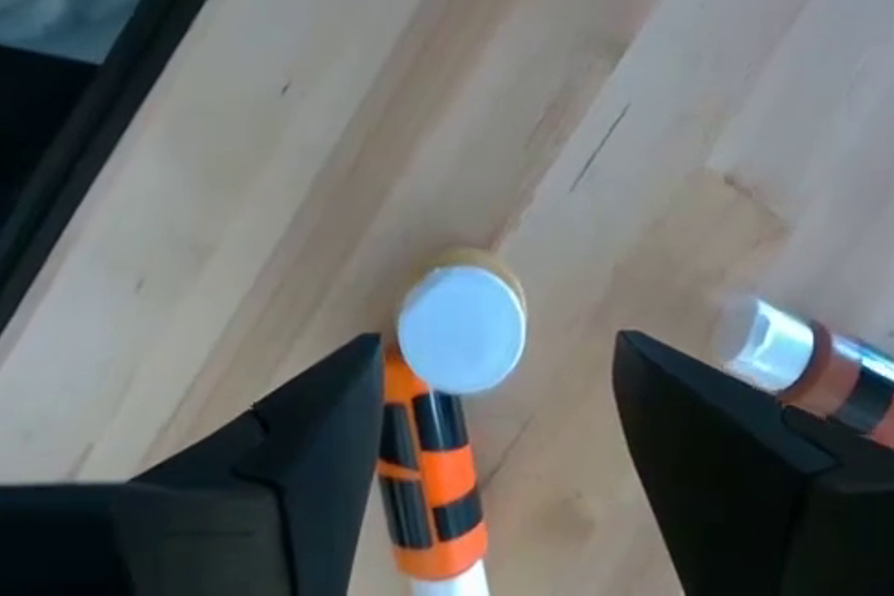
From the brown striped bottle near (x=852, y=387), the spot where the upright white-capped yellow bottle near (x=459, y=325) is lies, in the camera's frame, 12.9 centimeters to the left, 2.8 centimeters up and 6.9 centimeters back.
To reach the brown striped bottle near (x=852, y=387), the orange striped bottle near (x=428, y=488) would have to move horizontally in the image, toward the right.
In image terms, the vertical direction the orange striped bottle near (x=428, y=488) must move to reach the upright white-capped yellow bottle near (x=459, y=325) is up.
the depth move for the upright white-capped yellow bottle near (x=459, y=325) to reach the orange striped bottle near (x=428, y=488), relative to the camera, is farther
